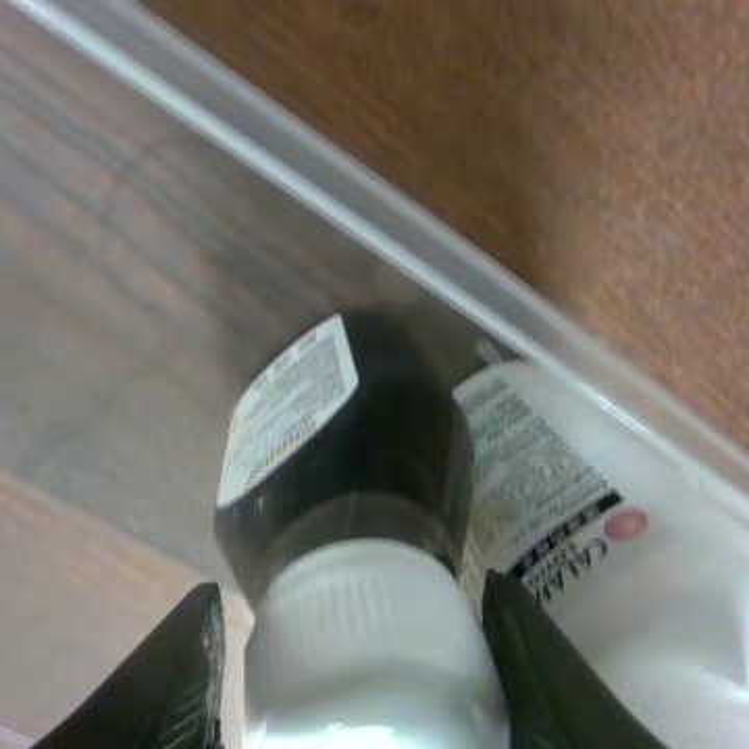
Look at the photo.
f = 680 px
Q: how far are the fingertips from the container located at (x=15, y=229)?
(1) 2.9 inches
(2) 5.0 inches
2

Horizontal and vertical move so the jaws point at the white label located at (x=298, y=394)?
0.2 inches to the left, then 0.5 inches up.

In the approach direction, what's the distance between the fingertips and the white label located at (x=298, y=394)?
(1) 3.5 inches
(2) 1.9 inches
2

